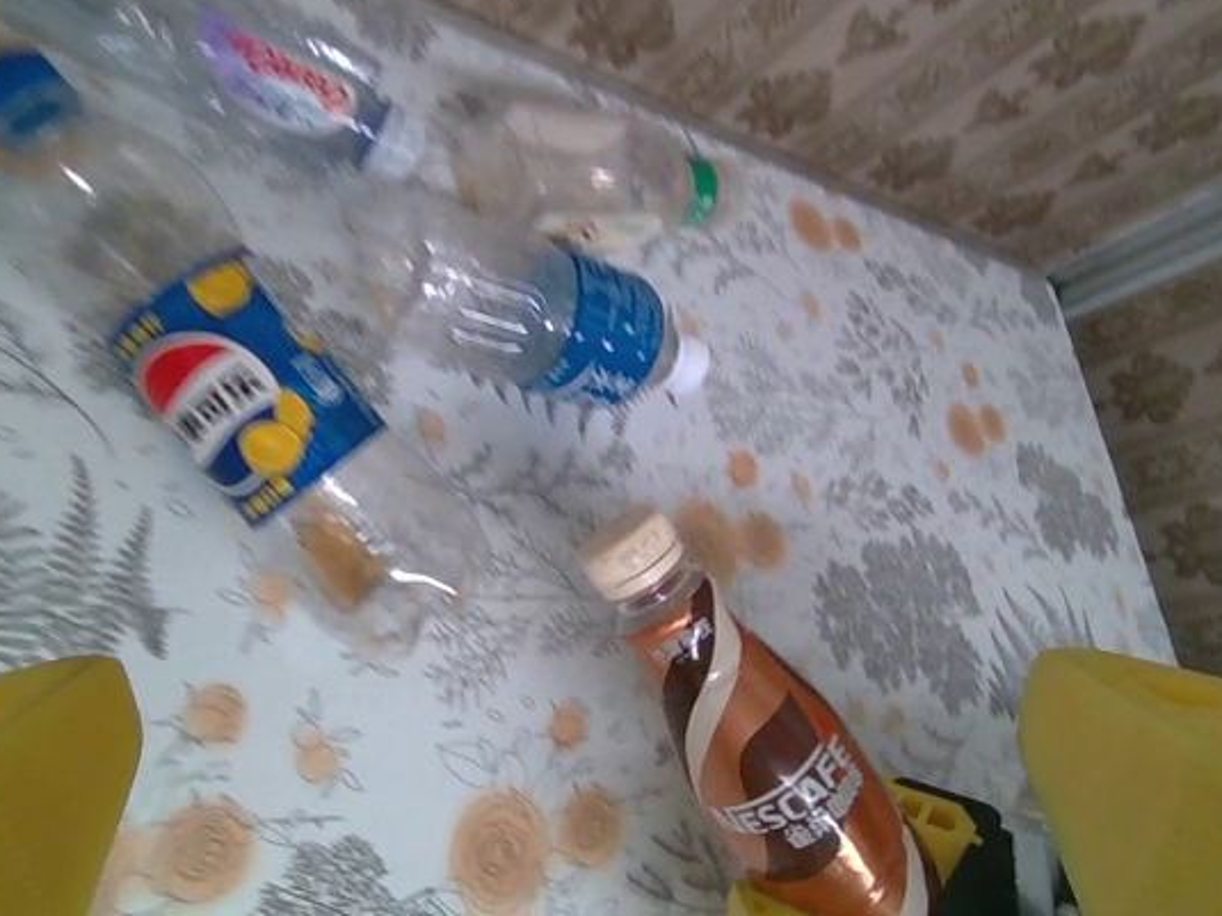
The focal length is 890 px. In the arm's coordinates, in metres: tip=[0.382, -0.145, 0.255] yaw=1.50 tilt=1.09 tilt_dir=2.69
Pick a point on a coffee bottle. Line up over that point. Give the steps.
Coffee bottle: pixel (770, 757)
Where the gripper would land: (123, 809)
Offset right in the image ≈ 0.167 m
Offset up in the image ≈ 0.015 m
Image right, in the arm's axes = (cos(yaw), sin(yaw)) = (cos(1.50), sin(1.50)) = (0.071, 0.997)
Image up, in the arm's axes = (-sin(yaw), cos(yaw)) = (-0.997, 0.071)
Move = offset right × image right + offset up × image up = 0.167 × (0.071, 0.997) + 0.015 × (-0.997, 0.071) = (-0.003, 0.168) m
New position = tip + move = (0.382, -0.145) + (-0.003, 0.168) = (0.379, 0.023) m
Distance to move = √((-0.003)² + 0.168²) = 0.168 m
Lined up before moving (within 0.02 m)? 0.168 ≥ 0.02, so no
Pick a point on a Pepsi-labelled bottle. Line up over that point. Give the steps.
Pepsi-labelled bottle: pixel (245, 394)
Where the gripper would land: (123, 809)
Offset right in the image ≈ -0.001 m
Offset up in the image ≈ 0.113 m
Image right, in the arm's axes = (cos(yaw), sin(yaw)) = (cos(1.50), sin(1.50)) = (0.071, 0.997)
Image up, in the arm's axes = (-sin(yaw), cos(yaw)) = (-0.997, 0.071)
Move = offset right × image right + offset up × image up = -0.001 × (0.071, 0.997) + 0.113 × (-0.997, 0.071) = (-0.113, 0.007) m
New position = tip + move = (0.382, -0.145) + (-0.113, 0.007) = (0.269, -0.138) m
Distance to move = √((-0.113)² + 0.007²) = 0.113 m
Lined up before moving (within 0.02 m)? 0.113 ≥ 0.02, so no
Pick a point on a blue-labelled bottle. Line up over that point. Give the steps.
Blue-labelled bottle: pixel (565, 325)
Where the gripper would land: (123, 809)
Offset right in the image ≈ 0.117 m
Offset up in the image ≈ 0.178 m
Image right, in the arm's axes = (cos(yaw), sin(yaw)) = (cos(1.50), sin(1.50)) = (0.071, 0.997)
Image up, in the arm's axes = (-sin(yaw), cos(yaw)) = (-0.997, 0.071)
Move = offset right × image right + offset up × image up = 0.117 × (0.071, 0.997) + 0.178 × (-0.997, 0.071) = (-0.169, 0.129) m
New position = tip + move = (0.382, -0.145) + (-0.169, 0.129) = (0.213, -0.016) m
Distance to move = √((-0.169)² + 0.129²) = 0.213 m
Lined up before moving (within 0.02 m)? 0.213 ≥ 0.02, so no
